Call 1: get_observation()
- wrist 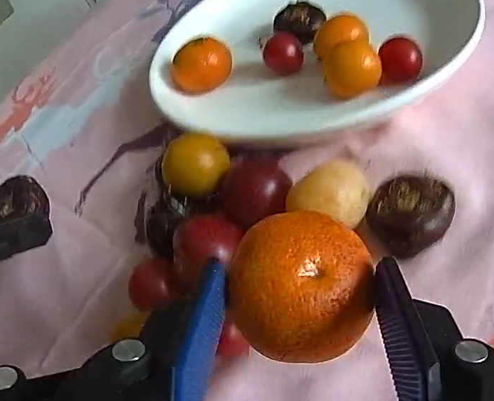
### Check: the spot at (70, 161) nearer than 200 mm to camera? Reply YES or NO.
NO

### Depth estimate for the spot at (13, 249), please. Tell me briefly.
Depth: 197 mm.

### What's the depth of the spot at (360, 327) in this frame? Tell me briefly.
About 118 mm from the camera.

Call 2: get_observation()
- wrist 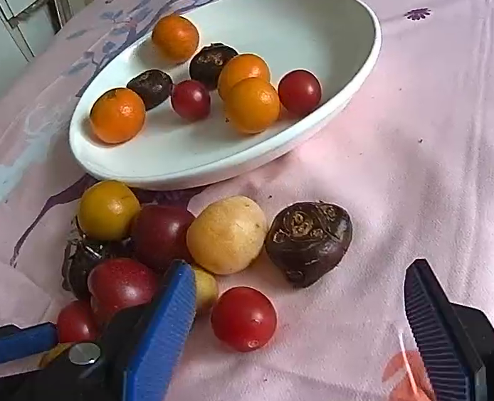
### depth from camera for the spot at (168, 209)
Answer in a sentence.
The spot at (168, 209) sits about 236 mm away.

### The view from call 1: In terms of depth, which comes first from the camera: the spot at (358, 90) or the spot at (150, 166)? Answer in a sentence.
That's the spot at (358, 90).

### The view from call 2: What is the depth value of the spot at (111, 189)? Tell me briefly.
Close to 245 mm.

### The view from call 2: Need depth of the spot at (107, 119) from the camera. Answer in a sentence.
It's 322 mm away.

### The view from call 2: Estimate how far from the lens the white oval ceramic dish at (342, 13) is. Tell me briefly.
Roughly 333 mm from the viewpoint.

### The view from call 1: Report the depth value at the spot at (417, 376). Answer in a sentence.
The camera is 75 mm from the spot at (417, 376).

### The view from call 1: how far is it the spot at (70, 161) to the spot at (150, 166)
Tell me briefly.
Estimated: 97 mm.

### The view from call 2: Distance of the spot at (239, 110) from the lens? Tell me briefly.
276 mm or so.

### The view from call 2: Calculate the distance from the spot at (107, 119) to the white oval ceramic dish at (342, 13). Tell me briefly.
Close to 209 mm.

